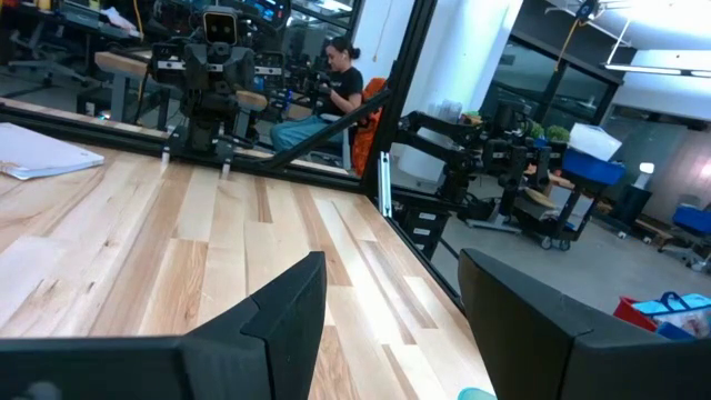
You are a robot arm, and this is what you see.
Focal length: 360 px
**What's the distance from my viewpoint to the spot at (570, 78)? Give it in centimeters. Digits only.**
438.4

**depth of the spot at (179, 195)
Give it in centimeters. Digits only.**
55.4

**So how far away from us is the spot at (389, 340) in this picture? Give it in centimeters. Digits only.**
38.2

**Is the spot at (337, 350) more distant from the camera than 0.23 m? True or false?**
True

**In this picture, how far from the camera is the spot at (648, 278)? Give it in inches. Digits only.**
132.8

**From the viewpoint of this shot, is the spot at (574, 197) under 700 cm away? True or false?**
True

